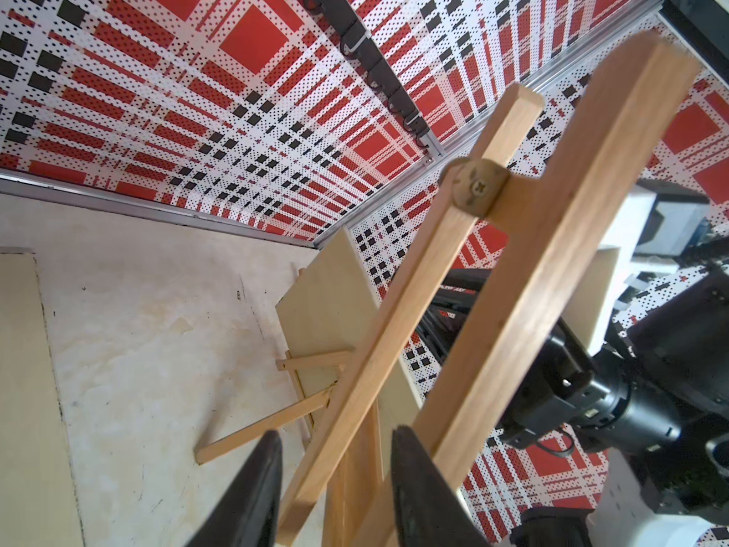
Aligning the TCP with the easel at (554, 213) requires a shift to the right.
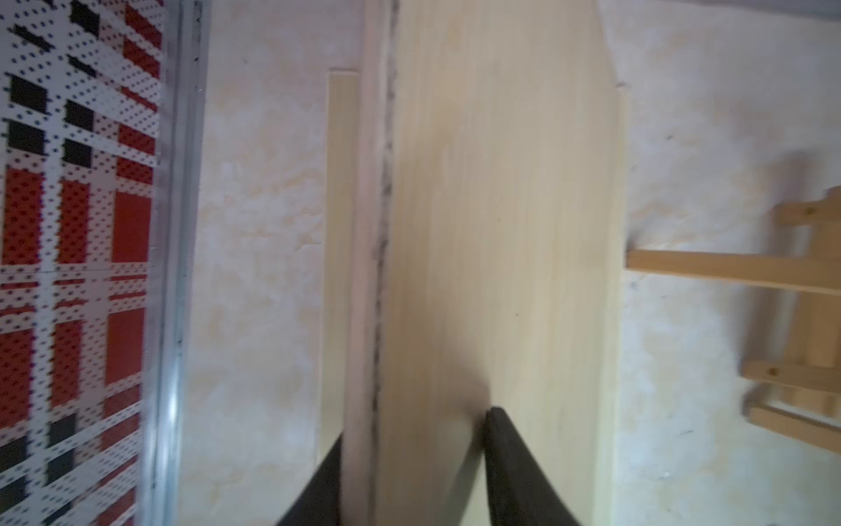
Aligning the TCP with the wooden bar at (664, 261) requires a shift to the right.
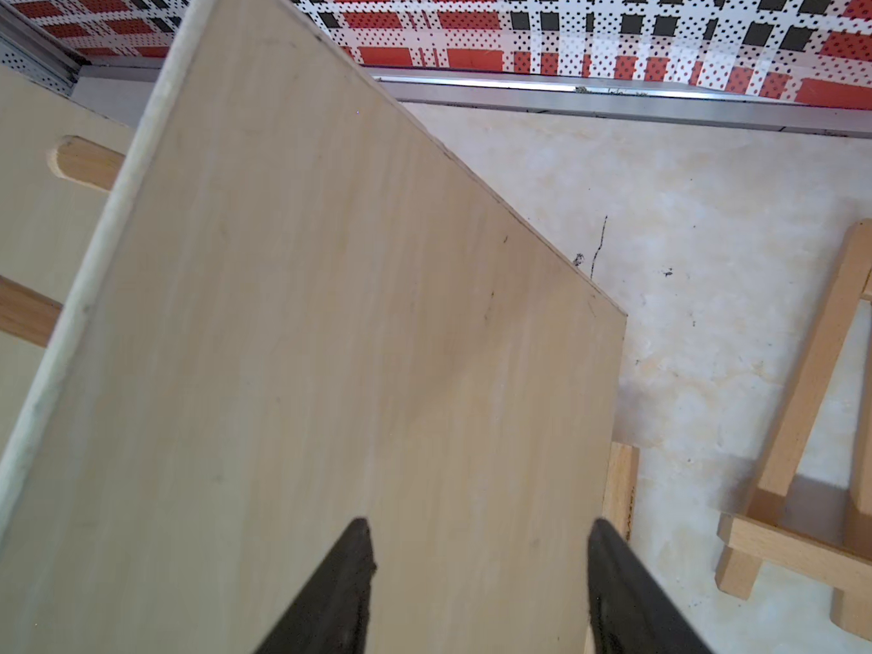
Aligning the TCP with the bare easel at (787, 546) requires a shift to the right.
